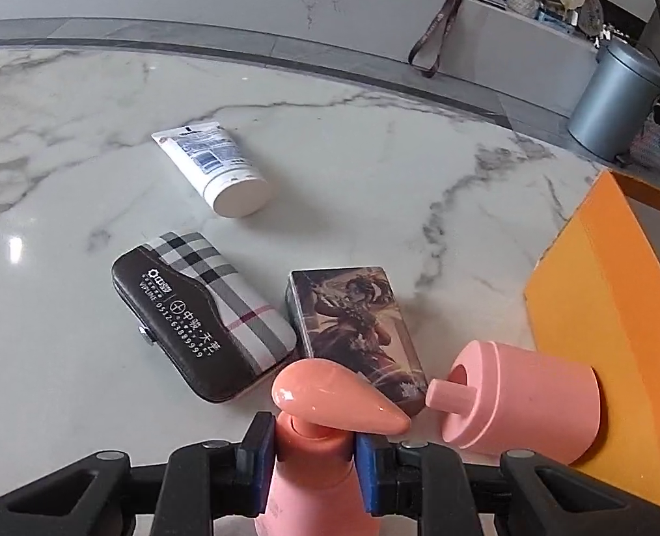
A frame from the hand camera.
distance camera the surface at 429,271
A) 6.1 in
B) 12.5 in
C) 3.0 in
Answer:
B
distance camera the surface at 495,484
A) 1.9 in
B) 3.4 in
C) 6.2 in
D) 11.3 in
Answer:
B
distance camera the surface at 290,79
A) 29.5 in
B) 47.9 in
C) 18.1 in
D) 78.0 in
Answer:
C
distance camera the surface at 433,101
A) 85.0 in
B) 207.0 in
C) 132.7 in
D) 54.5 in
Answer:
D
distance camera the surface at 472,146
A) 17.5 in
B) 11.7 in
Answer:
A
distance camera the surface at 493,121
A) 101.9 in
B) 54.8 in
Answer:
B
